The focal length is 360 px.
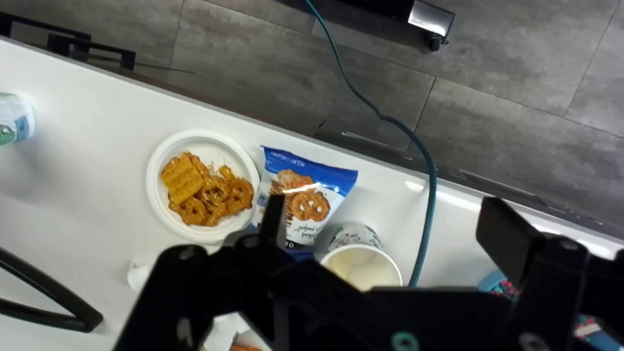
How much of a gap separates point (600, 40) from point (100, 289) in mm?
1644

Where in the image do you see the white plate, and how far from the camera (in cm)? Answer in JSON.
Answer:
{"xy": [214, 152], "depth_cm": 47.4}

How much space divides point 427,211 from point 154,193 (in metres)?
0.359

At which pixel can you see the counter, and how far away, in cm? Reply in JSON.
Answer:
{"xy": [97, 124], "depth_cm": 48.2}

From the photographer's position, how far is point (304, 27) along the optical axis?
4.240 ft

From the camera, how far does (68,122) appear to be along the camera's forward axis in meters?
0.484

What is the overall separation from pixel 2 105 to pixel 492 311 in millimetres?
570

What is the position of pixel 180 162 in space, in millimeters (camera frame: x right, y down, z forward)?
(-178, -19, 474)

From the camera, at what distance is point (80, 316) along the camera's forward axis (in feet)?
1.676

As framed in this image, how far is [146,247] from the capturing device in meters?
0.504

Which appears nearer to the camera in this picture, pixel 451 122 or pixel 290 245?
pixel 290 245

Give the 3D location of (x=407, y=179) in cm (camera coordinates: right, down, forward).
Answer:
(12.2, 0.3, 47.2)

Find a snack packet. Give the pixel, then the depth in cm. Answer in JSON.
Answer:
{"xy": [305, 194], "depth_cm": 43.7}

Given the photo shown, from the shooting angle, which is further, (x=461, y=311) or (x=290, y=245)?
(x=290, y=245)

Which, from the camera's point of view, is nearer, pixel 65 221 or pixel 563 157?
pixel 65 221

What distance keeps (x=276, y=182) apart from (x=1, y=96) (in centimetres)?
36.4

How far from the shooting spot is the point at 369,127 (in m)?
1.355

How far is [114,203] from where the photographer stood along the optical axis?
0.500 m

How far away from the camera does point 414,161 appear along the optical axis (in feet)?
1.858

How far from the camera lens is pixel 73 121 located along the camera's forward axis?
484 millimetres
